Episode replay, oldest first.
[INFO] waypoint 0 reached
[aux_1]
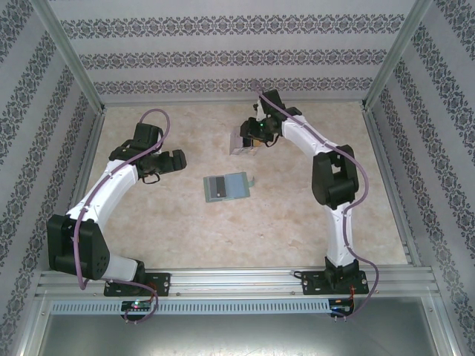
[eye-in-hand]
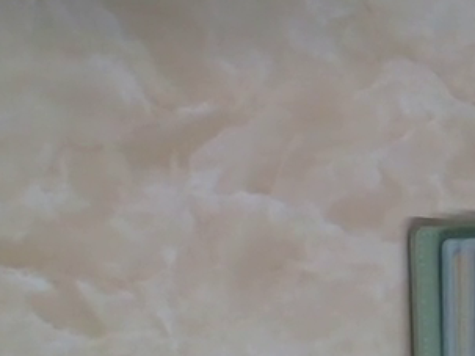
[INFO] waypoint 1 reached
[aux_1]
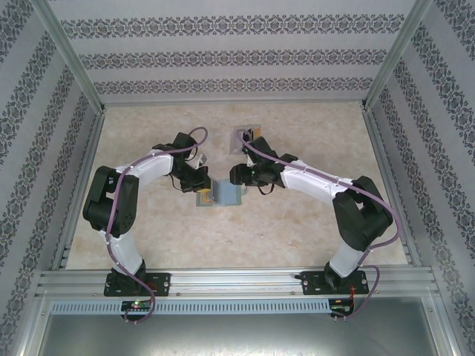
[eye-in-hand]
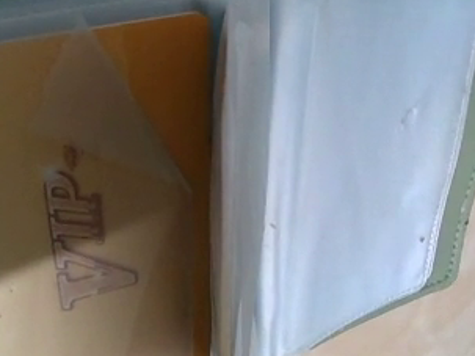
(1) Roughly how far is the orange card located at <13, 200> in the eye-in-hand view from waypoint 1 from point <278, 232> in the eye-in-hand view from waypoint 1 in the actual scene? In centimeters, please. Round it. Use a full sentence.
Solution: As the crow flies, the orange card located at <13, 200> in the eye-in-hand view from waypoint 1 to point <278, 232> in the eye-in-hand view from waypoint 1 is 6 cm.
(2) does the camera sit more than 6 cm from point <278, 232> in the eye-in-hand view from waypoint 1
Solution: Yes
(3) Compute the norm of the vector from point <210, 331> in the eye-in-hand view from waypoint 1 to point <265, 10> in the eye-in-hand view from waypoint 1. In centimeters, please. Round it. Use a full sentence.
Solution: Measured point to point, point <210, 331> in the eye-in-hand view from waypoint 1 and point <265, 10> in the eye-in-hand view from waypoint 1 are 7 cm apart.
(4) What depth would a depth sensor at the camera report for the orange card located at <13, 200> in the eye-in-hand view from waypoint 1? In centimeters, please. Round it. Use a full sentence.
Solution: The camera's distance to the orange card located at <13, 200> in the eye-in-hand view from waypoint 1 comes out to 10 cm.
